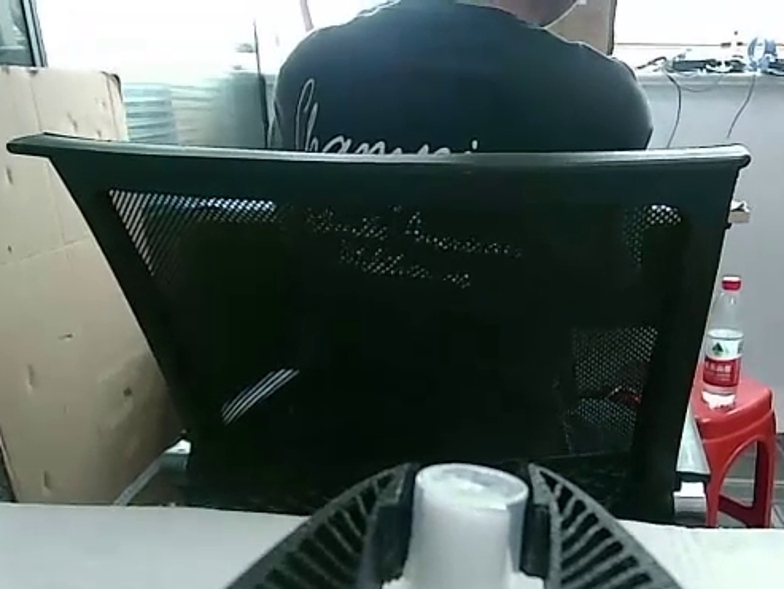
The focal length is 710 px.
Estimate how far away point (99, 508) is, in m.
0.415
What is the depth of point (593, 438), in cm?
56.6
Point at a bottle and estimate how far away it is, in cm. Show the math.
Position in the image: (722, 343)
Edges: (719, 407), (728, 275)
Apparent size = sqrt((728 - 719)**2 + (407 - 275)**2) = 132 px
Physical size ~ 20.3 cm
Distance from the camera = focal length * physical size / apparent size = 710 * 20.3 / 132 = 109.2 cm
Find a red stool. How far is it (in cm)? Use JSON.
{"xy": [729, 429], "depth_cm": 109.6}
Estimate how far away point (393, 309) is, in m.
0.506
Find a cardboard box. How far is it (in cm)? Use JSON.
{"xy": [72, 386], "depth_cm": 100.0}
